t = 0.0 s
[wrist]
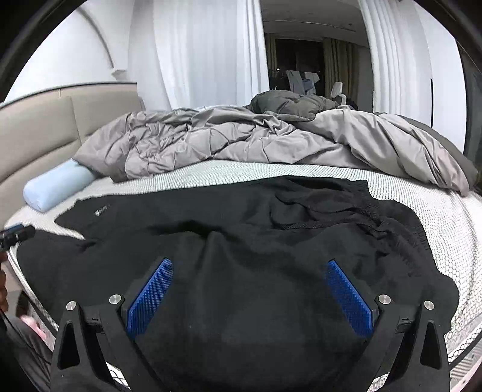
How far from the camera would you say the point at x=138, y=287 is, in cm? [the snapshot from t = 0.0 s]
7.6 cm
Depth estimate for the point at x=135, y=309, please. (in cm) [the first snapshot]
6.1 cm
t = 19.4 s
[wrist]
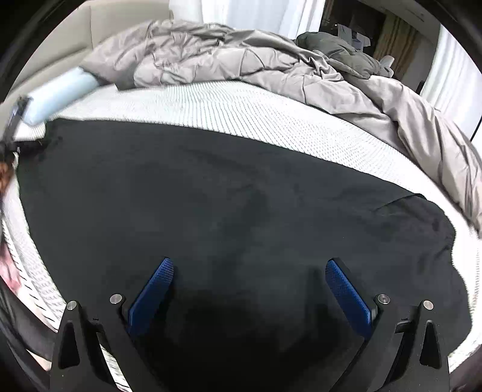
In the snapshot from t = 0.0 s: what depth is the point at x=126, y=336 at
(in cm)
4.3 cm
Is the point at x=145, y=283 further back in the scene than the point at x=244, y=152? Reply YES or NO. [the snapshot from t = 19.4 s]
NO
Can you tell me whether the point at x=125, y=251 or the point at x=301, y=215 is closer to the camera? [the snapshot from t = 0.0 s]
The point at x=125, y=251
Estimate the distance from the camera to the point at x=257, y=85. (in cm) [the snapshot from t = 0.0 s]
148.0 cm
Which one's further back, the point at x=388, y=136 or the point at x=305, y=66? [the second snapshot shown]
The point at x=305, y=66
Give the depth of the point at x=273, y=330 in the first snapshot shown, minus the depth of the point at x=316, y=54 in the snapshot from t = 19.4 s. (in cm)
-32.1 cm
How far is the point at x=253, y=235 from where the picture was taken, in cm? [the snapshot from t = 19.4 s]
13.6 cm
